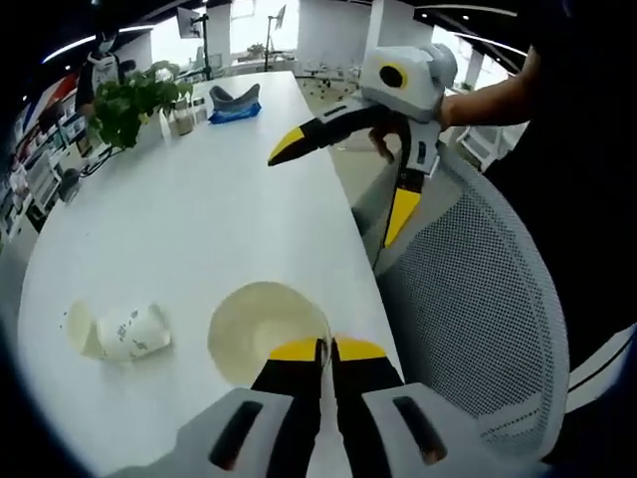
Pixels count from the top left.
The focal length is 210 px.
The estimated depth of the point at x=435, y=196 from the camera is 25.0 cm.
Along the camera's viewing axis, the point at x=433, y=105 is 14.2 cm out.
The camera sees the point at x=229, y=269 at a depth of 26.2 cm.
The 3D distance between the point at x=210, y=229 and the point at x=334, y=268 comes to 20.2 cm.
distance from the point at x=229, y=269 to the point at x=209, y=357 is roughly 12.0 cm
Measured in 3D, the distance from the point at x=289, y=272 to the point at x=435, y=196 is 22.0 cm.
